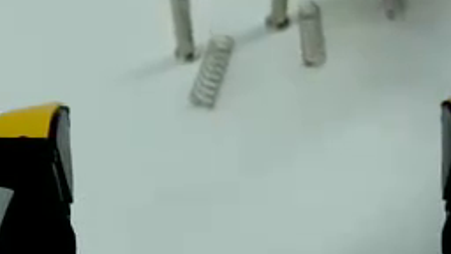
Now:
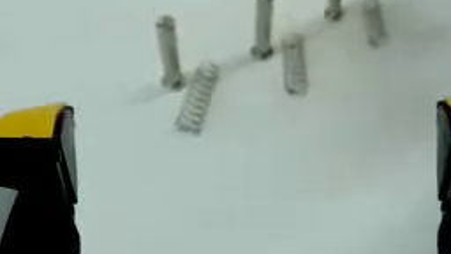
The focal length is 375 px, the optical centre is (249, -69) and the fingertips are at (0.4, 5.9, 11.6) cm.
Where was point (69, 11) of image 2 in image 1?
out of view
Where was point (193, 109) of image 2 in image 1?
[207, 82]
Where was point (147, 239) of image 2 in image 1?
[158, 222]
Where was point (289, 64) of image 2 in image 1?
[306, 35]
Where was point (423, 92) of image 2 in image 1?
[439, 68]
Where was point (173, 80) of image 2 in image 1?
[186, 52]
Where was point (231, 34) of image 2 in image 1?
[246, 3]
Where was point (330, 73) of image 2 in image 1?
[347, 45]
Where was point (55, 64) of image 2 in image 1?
[62, 40]
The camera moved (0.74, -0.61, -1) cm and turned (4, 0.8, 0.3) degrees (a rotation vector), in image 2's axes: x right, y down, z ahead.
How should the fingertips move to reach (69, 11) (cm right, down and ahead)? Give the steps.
Same point in image 1: out of view, so can't triangulate
Depth ≈ 30.9 cm
Right of the camera ≈ -16.4 cm
Down from the camera ≈ 7.3 cm
Offset = (right, down, depth) - fingertips = (-16.4, 7.3, 30.9) - (0.4, 5.9, 11.6) = (-16.8, 1.4, 19.3) cm
Between the fingers? no
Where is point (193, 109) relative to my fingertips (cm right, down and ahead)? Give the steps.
Same point in image 1: (207, 82)
Lens distortion: too large to triangulate
Depth ≈ 22.6 cm
Right of the camera ≈ -3.7 cm
Down from the camera ≈ 11.7 cm
Offset = (right, down, depth) - fingertips = (-3.7, 11.7, 22.6) - (0.4, 5.9, 11.6) = (-4.1, 5.8, 11.0) cm
Between the fingers? no
